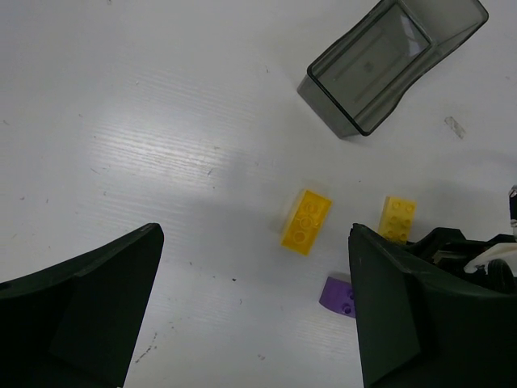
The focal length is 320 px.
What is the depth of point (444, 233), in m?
0.232
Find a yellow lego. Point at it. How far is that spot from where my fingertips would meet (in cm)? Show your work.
Where the fingertips would meet: pixel (245, 232), depth ≈ 14.9 cm
Yellow lego: pixel (304, 225), depth ≈ 32.3 cm
Forward = object depth - fingertip depth = 32.3 - 14.9 = 17.4 cm
Right of the fingertips ≈ 5.2 cm
Down from the fingertips ≈ 1.3 cm
Total distance = sqrt(forward^2 + right^2 + down^2) = sqrt(17.4^2 + 5.2^2 + 1.3^2) = 18.2 cm
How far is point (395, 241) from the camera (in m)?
0.347
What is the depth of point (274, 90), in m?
0.331
